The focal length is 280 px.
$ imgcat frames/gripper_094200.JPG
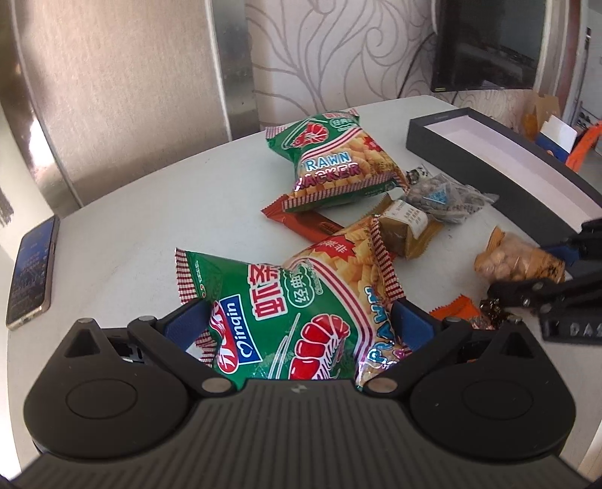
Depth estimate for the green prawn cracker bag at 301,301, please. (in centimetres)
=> roughly 12.3cm
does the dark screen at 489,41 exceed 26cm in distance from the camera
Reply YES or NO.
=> YES
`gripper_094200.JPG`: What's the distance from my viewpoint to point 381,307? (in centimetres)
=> roughly 12.8cm
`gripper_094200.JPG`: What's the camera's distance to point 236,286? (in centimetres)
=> roughly 13.2cm
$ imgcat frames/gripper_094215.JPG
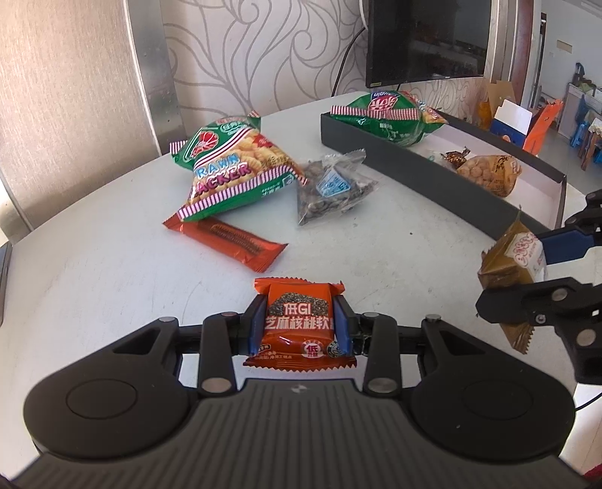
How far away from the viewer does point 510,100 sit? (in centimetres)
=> roughly 114.6cm
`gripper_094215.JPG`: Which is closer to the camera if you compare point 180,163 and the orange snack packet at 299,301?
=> the orange snack packet at 299,301
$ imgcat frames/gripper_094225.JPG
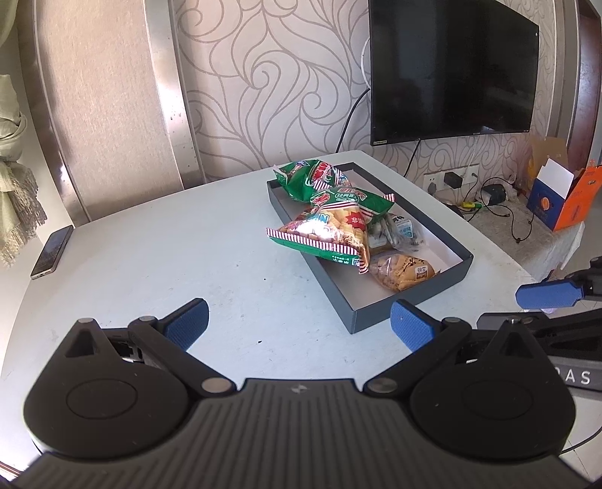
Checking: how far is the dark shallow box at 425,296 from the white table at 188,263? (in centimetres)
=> roughly 32.1cm
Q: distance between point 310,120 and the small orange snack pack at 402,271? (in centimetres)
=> roughly 55.7cm
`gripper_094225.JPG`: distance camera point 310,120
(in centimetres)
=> roughly 71.2cm
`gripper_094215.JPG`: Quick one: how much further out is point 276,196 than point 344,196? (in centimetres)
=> roughly 4.7cm
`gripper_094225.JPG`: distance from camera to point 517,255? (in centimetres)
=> roughly 82.5cm
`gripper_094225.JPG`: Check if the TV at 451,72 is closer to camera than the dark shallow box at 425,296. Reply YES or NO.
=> NO
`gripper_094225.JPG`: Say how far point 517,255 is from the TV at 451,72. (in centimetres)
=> roughly 69.6cm
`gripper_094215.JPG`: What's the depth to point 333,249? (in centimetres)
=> roughly 22.3cm
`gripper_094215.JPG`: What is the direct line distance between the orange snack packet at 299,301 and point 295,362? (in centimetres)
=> roughly 3.3cm
